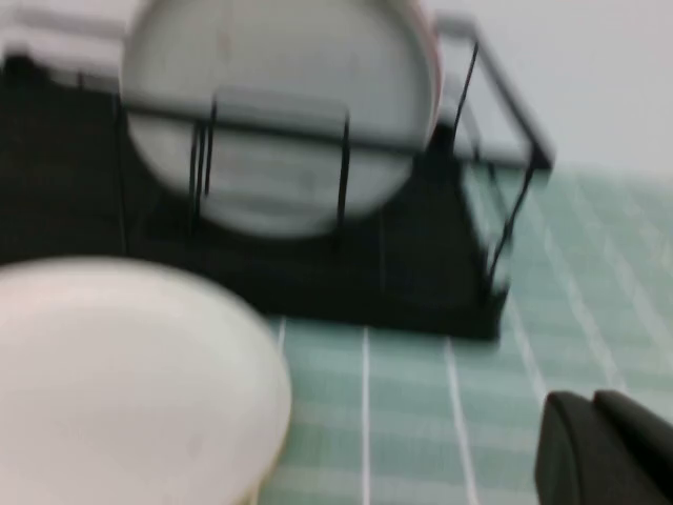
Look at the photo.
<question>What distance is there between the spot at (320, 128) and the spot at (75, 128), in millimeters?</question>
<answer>280mm</answer>
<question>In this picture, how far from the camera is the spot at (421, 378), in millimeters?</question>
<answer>371mm</answer>
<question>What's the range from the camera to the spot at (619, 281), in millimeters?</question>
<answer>483mm</answer>
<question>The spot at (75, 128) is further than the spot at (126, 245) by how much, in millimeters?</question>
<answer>127mm</answer>
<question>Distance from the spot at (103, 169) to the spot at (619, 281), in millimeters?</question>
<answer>397mm</answer>
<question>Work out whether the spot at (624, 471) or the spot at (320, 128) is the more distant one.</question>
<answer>the spot at (320, 128)</answer>
